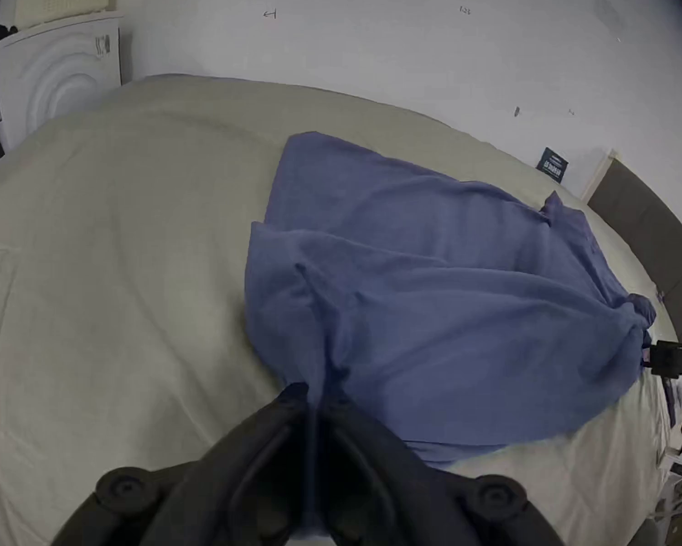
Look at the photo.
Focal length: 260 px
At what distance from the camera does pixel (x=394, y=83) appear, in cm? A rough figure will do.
75 centimeters
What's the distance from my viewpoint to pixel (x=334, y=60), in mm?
707 millimeters
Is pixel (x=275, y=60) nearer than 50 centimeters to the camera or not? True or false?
false
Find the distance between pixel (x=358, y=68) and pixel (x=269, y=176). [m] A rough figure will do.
0.80 meters
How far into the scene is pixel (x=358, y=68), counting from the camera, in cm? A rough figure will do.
72 centimeters
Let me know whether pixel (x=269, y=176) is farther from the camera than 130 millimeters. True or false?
true
